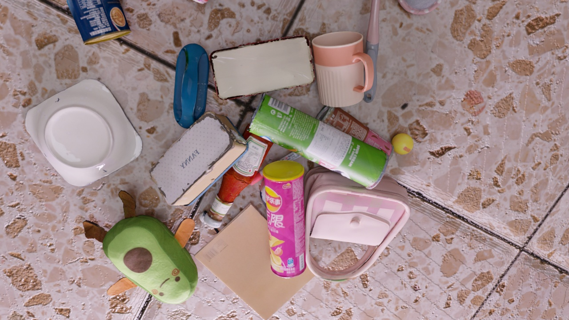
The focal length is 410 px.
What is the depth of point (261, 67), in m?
0.649
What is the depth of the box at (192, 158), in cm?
70.5
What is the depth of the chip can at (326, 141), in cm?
68.4
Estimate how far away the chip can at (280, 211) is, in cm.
73.7
